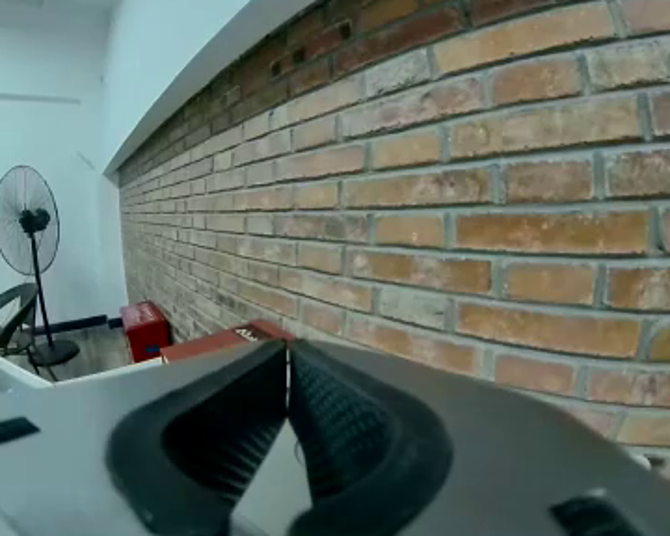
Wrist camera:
### What's the as-the-crow-flies distance from the spot at <311, 229> to the spot at <536, 62>? Measure in cm.
Around 42.8 cm

### Which is nearer to us in this shot, the spot at <319, 196> or the spot at <536, 62>?
The spot at <536, 62>

### Does the spot at <268, 43> lie farther from the camera than the spot at <58, 211>? (yes/no)
No

### Length of the straight line joining the spot at <319, 196> and the spot at <367, 131>? Measure in cm.
Around 14.7 cm

### Range to the spot at <533, 32>? Measure in cm.
Around 22.4 cm

